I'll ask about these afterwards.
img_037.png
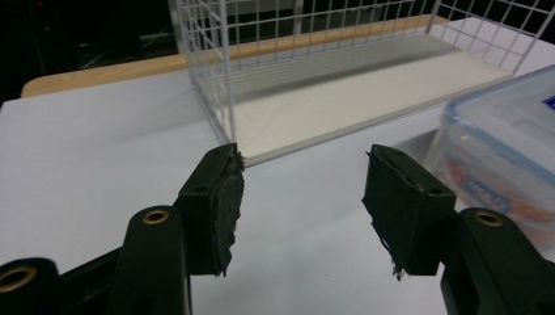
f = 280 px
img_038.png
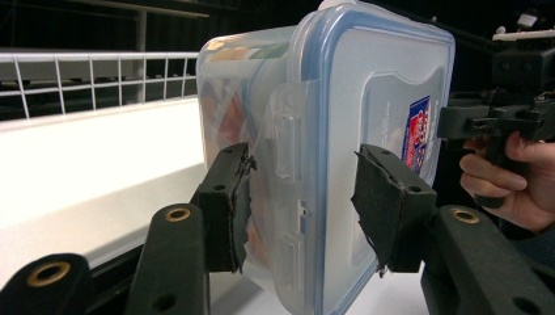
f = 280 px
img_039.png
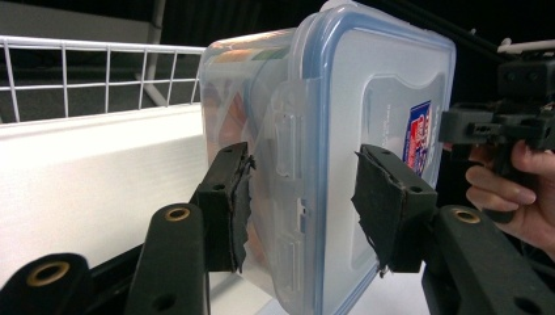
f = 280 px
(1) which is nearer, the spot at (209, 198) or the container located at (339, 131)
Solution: The spot at (209, 198).
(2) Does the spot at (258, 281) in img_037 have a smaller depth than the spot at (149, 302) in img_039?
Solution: No.
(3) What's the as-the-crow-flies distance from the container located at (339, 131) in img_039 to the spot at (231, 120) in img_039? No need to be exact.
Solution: 6 cm.
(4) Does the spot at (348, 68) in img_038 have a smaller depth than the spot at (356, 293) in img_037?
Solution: Yes.
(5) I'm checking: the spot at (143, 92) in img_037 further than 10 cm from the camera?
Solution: Yes.
